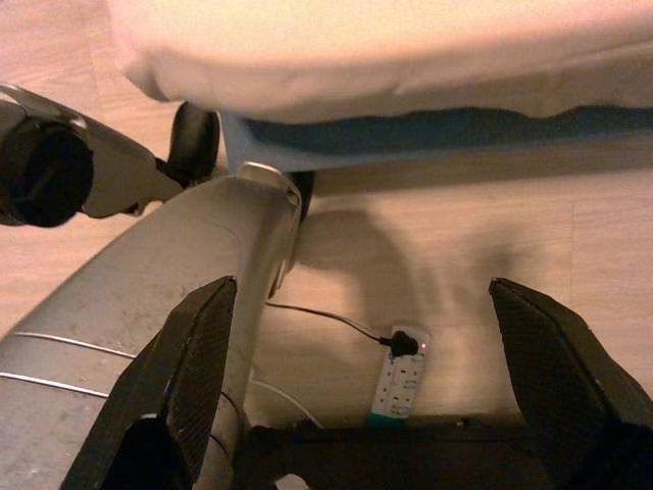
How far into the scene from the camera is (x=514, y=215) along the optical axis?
2.062ft

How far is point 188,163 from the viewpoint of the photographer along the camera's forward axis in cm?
54.5

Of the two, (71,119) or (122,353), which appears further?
(71,119)

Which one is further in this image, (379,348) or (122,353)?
(379,348)

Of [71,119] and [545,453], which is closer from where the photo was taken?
[545,453]

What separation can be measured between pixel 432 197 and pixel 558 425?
56.3cm

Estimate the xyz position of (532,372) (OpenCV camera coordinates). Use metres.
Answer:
(0.045, 0.029, 0.091)

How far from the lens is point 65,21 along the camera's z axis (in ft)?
1.930

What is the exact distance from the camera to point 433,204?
629 mm

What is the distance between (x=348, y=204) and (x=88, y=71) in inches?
16.72

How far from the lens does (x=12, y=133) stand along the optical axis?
0.912 ft

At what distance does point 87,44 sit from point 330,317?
21.40 inches

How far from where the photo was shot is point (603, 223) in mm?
623

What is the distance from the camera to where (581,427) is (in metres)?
0.074

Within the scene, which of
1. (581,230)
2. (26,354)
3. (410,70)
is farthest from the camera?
(581,230)

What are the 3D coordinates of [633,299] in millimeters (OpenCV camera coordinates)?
(474, 93, 636)

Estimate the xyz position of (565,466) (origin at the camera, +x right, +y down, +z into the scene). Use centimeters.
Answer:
(4.5, 4.3, 7.8)

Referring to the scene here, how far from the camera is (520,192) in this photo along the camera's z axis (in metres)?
0.622

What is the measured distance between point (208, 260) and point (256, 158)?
0.174 meters

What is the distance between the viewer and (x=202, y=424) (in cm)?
8.2

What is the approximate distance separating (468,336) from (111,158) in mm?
564

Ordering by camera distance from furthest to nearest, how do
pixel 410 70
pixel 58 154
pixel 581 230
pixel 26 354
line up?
pixel 581 230, pixel 58 154, pixel 410 70, pixel 26 354

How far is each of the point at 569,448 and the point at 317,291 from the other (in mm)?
595
